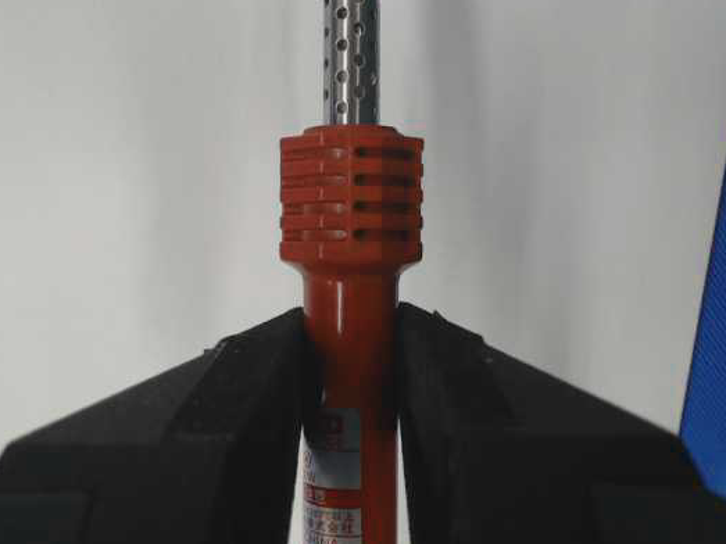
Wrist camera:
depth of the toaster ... no toaster in view
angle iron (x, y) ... not visible
